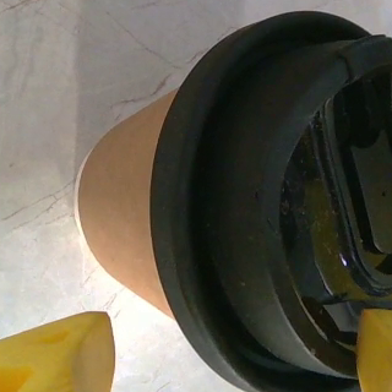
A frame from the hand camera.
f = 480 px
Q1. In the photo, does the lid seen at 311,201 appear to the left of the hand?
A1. no

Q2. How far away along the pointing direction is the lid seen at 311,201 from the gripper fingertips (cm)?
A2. around 1.1 cm

